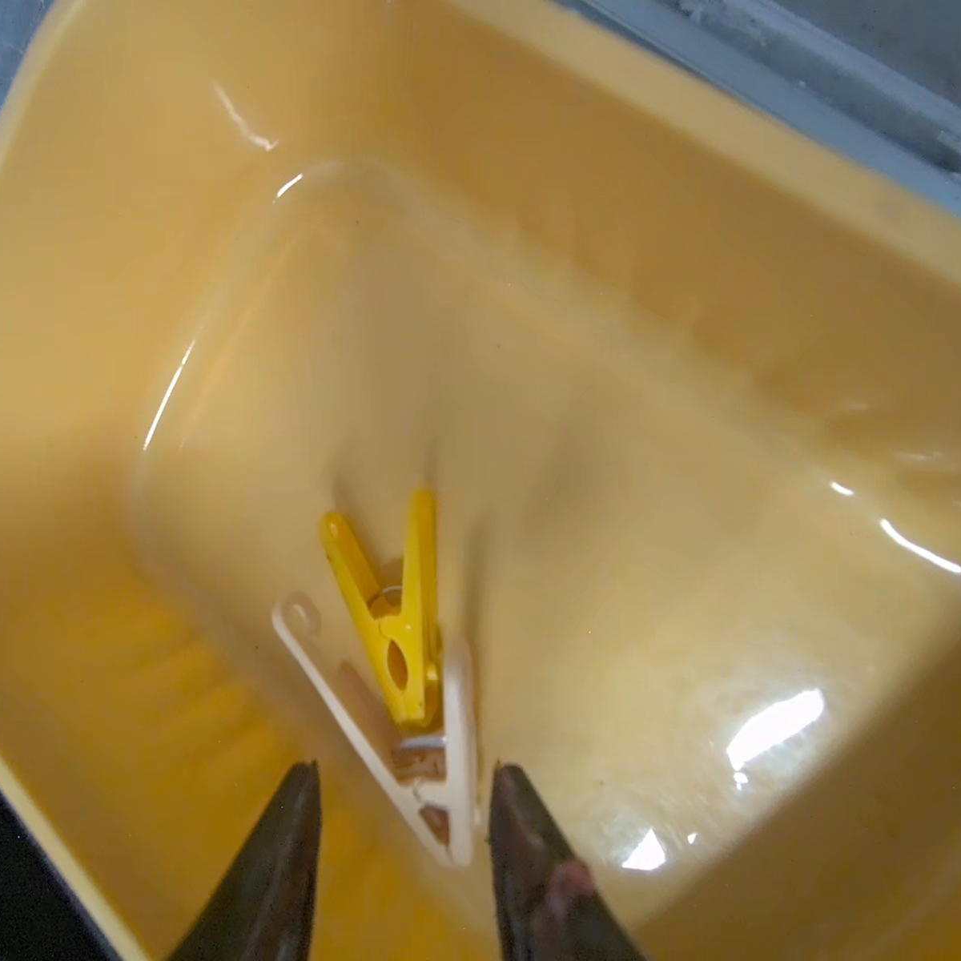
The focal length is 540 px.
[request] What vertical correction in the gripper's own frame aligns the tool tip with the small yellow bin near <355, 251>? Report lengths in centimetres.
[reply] up: 7.4
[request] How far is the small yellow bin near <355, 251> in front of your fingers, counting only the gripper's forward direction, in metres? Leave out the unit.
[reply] 0.097
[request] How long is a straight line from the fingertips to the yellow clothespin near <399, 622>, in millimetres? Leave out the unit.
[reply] 46
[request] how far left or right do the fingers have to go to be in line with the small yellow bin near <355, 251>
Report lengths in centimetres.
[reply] left: 1.7
